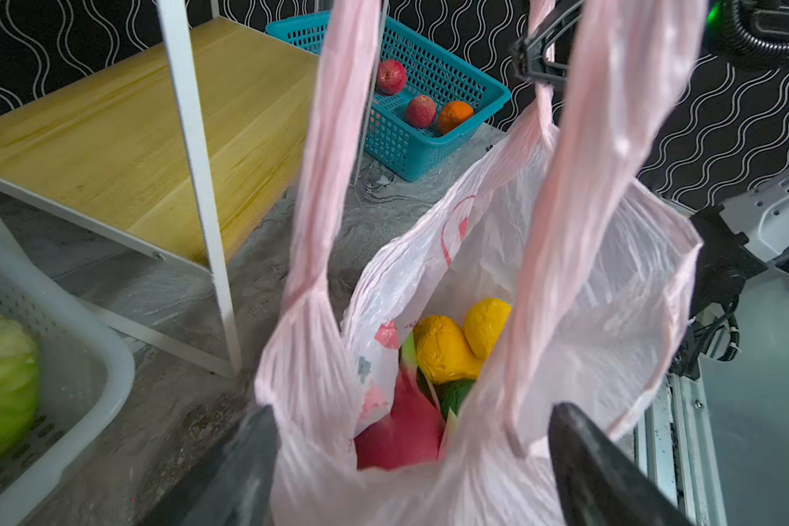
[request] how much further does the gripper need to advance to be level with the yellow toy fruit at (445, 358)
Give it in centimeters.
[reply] 18.0
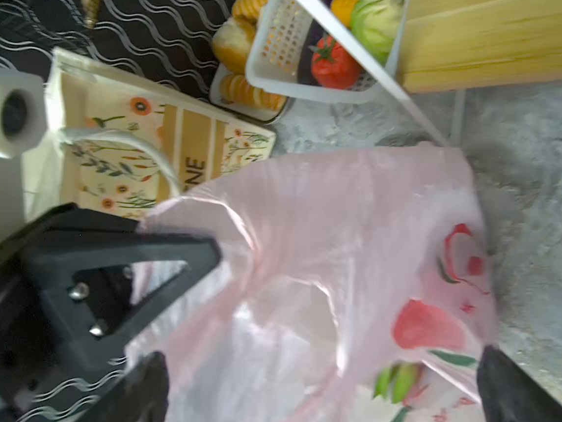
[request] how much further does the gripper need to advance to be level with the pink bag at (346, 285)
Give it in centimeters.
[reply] 7.4
